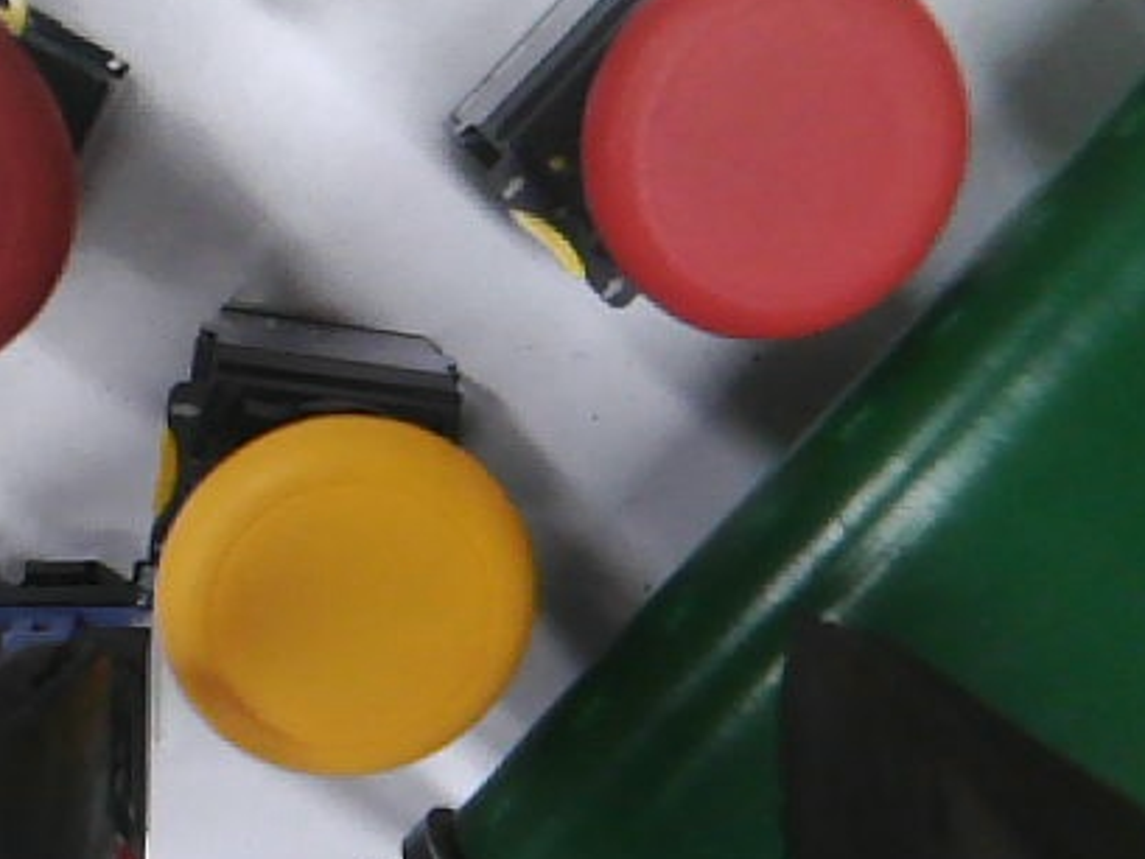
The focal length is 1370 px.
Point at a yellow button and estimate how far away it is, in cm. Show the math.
Pixel: (345, 583)
Edges: (158, 595), (533, 595)
Apparent size = 533 - 158 = 375 px
True size ~ 3.8 cm
Depth = focal length * true size / apparent size = 1370 * 3.8 / 375 = 13.9 cm
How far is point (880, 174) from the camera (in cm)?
13.4
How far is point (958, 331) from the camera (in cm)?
15.3
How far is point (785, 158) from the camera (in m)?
0.132
